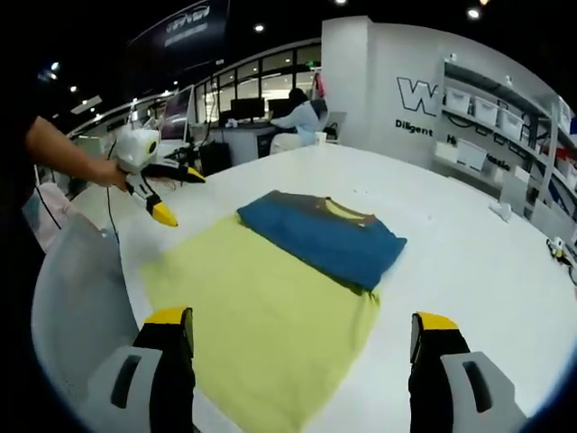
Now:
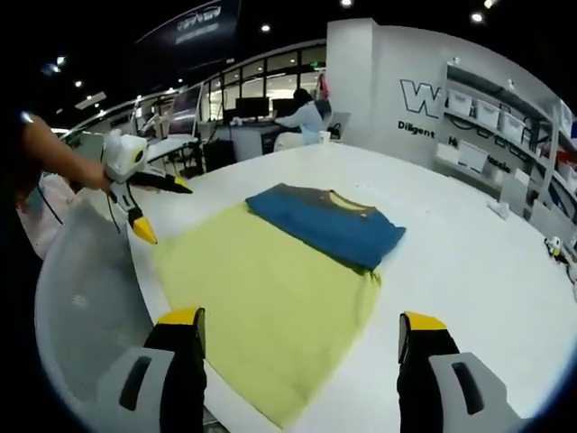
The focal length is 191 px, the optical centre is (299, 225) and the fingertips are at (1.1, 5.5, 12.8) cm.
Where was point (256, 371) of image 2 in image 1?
[246, 396]
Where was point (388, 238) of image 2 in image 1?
[388, 251]
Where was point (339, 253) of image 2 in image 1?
[336, 271]
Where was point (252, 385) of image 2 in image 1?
[243, 409]
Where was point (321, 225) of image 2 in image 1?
[316, 237]
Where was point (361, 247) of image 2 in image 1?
[359, 263]
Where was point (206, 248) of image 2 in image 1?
[196, 264]
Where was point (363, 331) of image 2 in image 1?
[360, 355]
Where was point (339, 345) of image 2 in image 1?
[335, 369]
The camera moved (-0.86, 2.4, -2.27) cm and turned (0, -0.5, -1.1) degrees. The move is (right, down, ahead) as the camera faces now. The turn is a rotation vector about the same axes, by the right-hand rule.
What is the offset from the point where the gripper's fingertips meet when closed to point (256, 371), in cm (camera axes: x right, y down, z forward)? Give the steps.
Match in image 1: (246, 396)
Lens distortion: too large to triangulate
Estimated depth: about 15.7 cm
Right of the camera: about -4.6 cm
Down from the camera: about 15.6 cm
From the fingertips = (right, down, depth) - fingertips = (-4.6, 15.6, 15.7) - (1.1, 5.5, 12.8) = (-5.7, 10.1, 2.9) cm
Between the fingers? no
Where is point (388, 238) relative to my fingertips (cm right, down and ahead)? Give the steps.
Match in image 1: (388, 251)
Lens distortion: too large to triangulate
Estimated depth: about 34.1 cm
Right of the camera: about 17.2 cm
Down from the camera: about 2.4 cm
From the fingertips = (right, down, depth) - fingertips = (17.2, 2.4, 34.1) - (1.1, 5.5, 12.8) = (16.1, -3.1, 21.3) cm
Between the fingers? no
